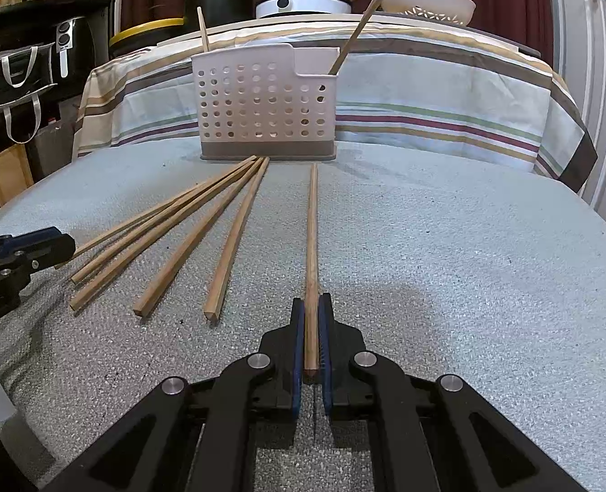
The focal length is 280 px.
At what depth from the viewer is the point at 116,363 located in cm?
10.4

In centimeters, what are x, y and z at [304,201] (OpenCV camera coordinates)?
(0.1, -3.8, 23.3)

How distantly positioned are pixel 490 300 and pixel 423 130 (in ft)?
1.33

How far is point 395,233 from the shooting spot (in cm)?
19.0

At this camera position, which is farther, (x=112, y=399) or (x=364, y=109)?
(x=364, y=109)

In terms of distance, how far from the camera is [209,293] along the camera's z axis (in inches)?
5.46

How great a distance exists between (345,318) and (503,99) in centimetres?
49.8

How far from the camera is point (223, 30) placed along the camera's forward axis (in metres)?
0.49

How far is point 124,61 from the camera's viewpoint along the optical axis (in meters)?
0.54

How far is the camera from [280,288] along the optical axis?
0.15 meters

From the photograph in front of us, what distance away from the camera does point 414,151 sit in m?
0.37

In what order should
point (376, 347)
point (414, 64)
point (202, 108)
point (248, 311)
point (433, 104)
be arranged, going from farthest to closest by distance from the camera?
point (433, 104) > point (414, 64) > point (202, 108) > point (248, 311) > point (376, 347)

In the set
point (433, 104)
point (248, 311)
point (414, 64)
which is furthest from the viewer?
point (433, 104)

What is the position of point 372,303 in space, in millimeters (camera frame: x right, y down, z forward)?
(36, 30, 137)

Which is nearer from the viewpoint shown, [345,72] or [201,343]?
[201,343]

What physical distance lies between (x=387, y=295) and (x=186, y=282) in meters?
0.11

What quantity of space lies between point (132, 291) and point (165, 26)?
2.906ft

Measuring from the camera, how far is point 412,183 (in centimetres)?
26.7

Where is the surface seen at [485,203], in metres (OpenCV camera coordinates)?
(0.183, -0.041, 0.232)

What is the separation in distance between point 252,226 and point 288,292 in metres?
0.07

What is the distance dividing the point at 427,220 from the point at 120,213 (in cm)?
27.7

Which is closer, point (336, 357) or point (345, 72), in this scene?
point (336, 357)

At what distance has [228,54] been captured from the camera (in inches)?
10.36
